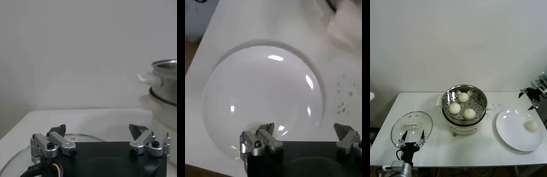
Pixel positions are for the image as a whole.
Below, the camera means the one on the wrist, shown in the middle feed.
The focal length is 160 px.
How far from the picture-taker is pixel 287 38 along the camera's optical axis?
450mm

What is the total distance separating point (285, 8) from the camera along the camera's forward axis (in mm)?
448

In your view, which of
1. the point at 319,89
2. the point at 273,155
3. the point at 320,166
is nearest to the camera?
the point at 320,166

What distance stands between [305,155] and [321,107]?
1.051 feet

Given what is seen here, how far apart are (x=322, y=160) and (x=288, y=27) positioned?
39.7cm

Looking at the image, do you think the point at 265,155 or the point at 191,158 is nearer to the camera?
the point at 265,155

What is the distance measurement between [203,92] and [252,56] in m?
0.149

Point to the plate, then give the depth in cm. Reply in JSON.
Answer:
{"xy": [264, 97], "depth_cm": 44.8}

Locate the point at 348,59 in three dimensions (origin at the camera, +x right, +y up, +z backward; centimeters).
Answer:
(23.4, 9.0, -46.1)

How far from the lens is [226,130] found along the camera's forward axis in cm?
44.3

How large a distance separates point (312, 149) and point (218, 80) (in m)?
0.338

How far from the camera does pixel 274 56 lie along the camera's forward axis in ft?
1.423

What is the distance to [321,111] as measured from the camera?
44.4 centimetres

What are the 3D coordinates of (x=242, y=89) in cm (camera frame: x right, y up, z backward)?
(-8.1, -0.2, -44.3)

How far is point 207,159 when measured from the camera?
0.446 meters

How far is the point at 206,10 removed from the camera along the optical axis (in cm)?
92.1

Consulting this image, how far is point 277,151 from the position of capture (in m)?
0.149

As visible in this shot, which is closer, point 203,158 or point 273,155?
point 273,155
